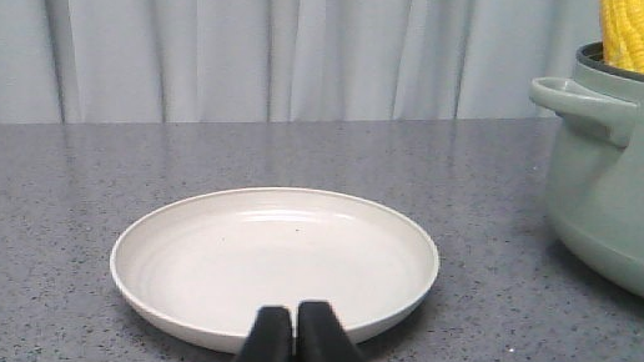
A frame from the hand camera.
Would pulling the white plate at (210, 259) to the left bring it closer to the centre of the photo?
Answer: No
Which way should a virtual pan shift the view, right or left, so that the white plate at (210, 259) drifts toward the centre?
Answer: Left
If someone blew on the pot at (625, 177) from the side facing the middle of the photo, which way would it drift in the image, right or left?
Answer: Right
